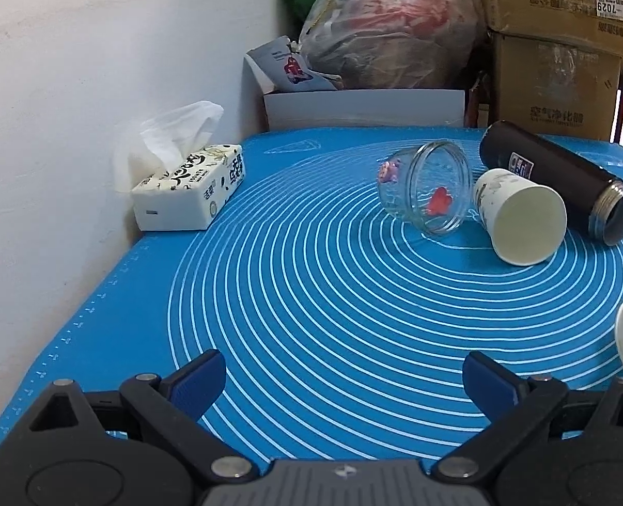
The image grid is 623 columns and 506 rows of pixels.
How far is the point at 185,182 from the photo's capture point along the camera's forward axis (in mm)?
369

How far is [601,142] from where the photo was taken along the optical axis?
0.52m

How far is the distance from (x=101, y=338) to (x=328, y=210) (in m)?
0.25

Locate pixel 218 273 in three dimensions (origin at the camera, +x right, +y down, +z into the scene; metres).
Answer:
(-0.080, 0.017, 0.324)

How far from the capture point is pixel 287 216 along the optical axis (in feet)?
1.28

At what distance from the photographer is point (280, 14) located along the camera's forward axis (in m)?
0.75

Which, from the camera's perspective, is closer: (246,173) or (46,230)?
(46,230)

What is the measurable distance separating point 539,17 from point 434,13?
0.21m

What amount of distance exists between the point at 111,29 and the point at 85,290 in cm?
27.6

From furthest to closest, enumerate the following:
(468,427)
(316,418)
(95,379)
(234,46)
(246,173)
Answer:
(234,46) > (246,173) > (95,379) > (316,418) > (468,427)

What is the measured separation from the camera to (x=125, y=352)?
0.831 feet

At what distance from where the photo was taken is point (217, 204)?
409 mm

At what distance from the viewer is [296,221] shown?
0.38 meters

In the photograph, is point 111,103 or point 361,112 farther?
point 361,112

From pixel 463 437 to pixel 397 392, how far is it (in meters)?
0.05

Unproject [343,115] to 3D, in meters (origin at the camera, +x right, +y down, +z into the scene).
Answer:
(0.053, -0.239, 0.639)

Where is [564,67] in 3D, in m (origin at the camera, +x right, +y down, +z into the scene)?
(0.439, -0.336, 0.516)

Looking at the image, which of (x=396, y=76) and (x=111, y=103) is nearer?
(x=111, y=103)

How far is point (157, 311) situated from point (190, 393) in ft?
0.65

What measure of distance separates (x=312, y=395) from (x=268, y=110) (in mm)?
601

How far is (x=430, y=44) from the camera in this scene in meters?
0.59

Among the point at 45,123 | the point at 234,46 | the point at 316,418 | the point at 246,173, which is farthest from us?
the point at 234,46

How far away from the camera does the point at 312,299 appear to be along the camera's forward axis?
28.0 cm
